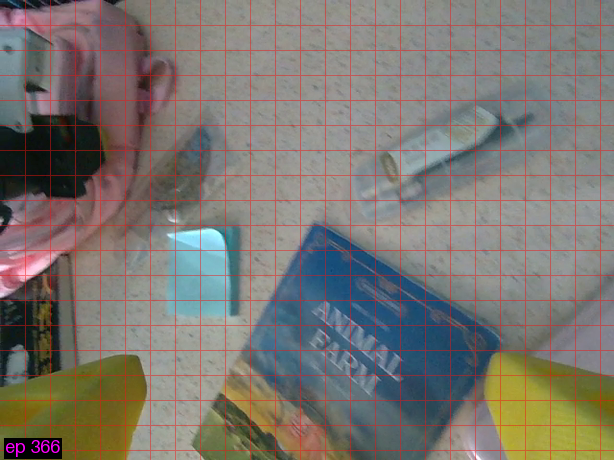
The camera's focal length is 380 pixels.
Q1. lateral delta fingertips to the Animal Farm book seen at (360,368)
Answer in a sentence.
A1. Measured sideways from the fingers, the position of the Animal Farm book seen at (360,368) is 0.032 metres to the right.

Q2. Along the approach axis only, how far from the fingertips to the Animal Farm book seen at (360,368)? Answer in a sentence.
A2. The forward offset of the Animal Farm book seen at (360,368) from the gripper's fingertips along the gripper's axis is 0.111 metres.

